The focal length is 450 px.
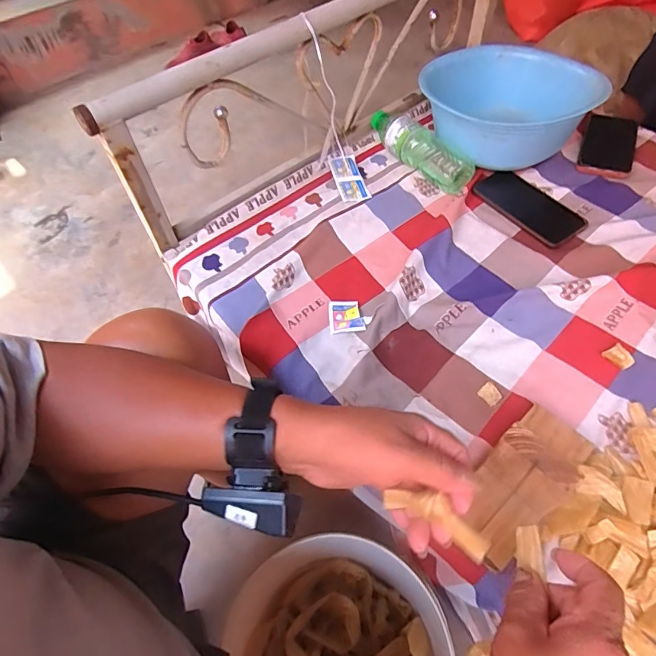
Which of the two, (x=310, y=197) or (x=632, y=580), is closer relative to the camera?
(x=632, y=580)

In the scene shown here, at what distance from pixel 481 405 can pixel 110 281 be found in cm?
92.1

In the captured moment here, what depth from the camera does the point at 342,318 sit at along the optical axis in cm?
57.8

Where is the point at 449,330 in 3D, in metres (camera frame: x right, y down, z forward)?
(0.152, 0.002, 0.559)

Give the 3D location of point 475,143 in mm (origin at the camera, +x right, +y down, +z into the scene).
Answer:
(222, -277, 664)

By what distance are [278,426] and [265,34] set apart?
51.5cm

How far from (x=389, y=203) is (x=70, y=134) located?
1.10 m

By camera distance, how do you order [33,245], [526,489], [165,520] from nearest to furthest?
[526,489] → [165,520] → [33,245]

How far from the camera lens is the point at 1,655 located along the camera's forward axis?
0.23m

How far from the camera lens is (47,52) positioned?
1.34m

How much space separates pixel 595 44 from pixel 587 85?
2.282ft

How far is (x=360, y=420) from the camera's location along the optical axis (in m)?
0.32

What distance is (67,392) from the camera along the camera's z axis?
0.32 metres

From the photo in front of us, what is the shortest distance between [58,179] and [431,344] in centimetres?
118.0

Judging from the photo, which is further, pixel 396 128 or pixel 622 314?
pixel 396 128

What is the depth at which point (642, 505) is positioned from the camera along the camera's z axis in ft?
1.37

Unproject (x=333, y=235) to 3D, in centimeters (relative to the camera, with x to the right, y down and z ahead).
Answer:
(0.8, -13.9, 66.7)

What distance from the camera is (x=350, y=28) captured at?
0.65 meters

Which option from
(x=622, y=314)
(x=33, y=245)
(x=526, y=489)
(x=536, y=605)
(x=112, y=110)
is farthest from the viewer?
(x=33, y=245)

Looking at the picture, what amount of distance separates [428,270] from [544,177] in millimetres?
277

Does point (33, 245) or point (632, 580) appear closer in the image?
point (632, 580)

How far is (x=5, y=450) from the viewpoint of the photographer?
296 mm

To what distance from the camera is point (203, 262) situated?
639mm
